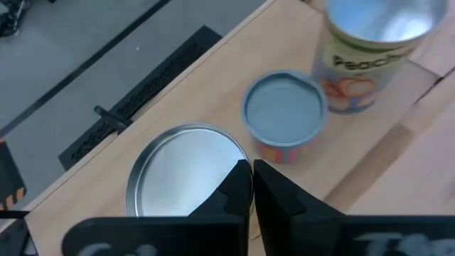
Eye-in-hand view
<question>Suppose a pointer is wrongly resting on the blue can at column 284, row 114 instead of the peach-labelled can at column 374, row 50. To fix it, should it slide right or left in the picture?</question>
<answer>right</answer>
<question>Scanning the photo from the right edge inward, does the peach-labelled can at column 374, row 50 show up later than the blue can at column 284, row 114?</question>
<answer>no</answer>
